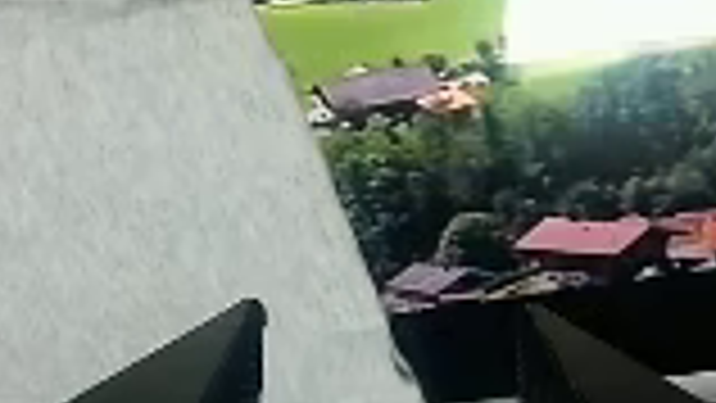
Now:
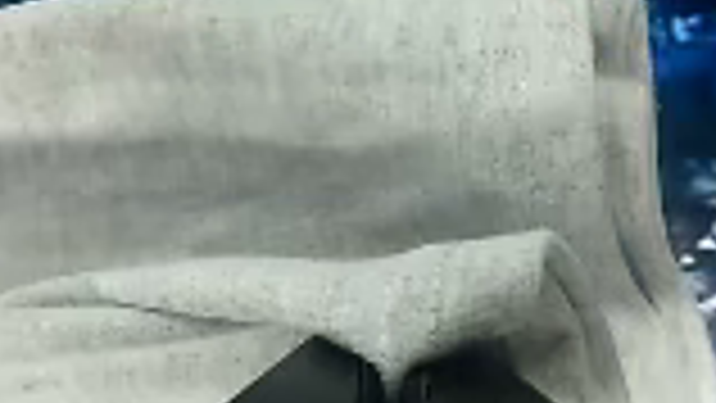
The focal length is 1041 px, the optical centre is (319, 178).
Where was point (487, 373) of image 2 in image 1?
on the gripper
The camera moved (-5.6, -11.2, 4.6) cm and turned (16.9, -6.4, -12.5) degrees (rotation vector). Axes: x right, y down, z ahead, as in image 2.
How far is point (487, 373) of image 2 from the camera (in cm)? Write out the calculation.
Same point in image 1: it moves with the camera, so can't triangulate
Estimated depth ≈ 13.4 cm
